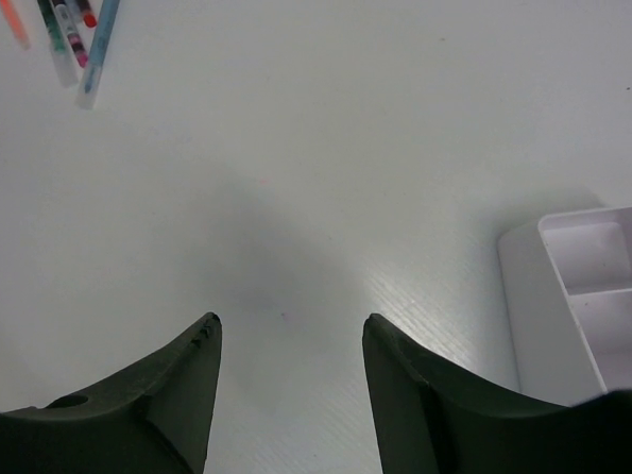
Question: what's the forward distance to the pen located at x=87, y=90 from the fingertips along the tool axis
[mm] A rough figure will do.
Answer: Roughly 264 mm.

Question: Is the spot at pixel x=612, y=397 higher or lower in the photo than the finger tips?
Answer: Lower.

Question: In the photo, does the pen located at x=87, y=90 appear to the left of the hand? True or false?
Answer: true

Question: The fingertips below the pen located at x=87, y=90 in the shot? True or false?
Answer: True.

